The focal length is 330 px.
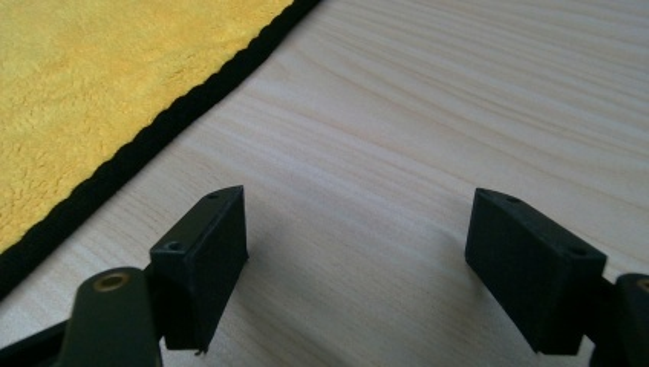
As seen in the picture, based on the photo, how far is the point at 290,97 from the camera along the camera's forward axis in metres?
0.140

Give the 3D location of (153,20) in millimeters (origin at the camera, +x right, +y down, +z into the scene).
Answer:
(-85, -81, 165)

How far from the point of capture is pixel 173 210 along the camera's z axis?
0.373ft

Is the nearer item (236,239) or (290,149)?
(236,239)

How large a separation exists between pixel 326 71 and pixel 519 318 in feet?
0.387

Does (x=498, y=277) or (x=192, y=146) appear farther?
(x=192, y=146)

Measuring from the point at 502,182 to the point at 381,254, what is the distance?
5.3 centimetres

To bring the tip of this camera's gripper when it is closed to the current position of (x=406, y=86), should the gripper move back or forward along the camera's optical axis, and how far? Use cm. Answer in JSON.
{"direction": "forward", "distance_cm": 3.1}

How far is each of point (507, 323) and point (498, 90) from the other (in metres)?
0.095

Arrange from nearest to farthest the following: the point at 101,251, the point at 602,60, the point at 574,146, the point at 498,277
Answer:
the point at 498,277
the point at 101,251
the point at 574,146
the point at 602,60

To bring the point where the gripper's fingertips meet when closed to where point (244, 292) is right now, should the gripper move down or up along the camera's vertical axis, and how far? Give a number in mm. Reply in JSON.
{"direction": "down", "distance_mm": 27}

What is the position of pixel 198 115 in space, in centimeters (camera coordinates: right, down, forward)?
(-5.1, -2.8, 13.5)

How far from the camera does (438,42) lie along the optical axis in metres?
0.157

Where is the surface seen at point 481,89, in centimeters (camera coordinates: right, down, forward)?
(6.8, -4.0, 14.2)

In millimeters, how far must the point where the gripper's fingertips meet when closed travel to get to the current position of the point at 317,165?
20

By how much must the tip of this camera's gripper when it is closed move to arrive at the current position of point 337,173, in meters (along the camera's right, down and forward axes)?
(-0.004, -0.010, 0.009)

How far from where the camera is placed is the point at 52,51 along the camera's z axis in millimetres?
153

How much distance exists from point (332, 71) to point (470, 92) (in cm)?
6.0

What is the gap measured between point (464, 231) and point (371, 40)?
3.93 inches

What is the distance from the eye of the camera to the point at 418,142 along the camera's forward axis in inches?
5.04

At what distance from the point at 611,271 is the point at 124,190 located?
6.41 inches

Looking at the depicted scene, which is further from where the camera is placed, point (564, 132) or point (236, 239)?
point (564, 132)

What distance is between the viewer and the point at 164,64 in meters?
0.149

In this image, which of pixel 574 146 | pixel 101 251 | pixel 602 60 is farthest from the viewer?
pixel 602 60

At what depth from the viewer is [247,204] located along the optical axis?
11.5cm

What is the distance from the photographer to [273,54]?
0.153m

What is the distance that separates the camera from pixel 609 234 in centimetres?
10.9
